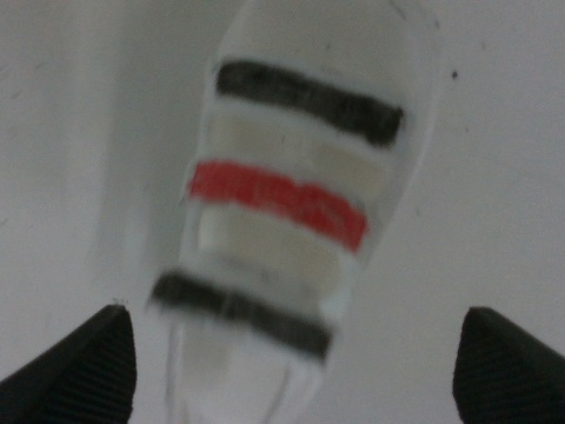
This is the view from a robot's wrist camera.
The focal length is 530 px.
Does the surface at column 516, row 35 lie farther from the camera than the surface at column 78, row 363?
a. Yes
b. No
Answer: a
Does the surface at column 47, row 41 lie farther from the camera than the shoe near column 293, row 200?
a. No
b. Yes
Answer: b
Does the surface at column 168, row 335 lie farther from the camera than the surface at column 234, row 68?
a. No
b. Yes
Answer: b
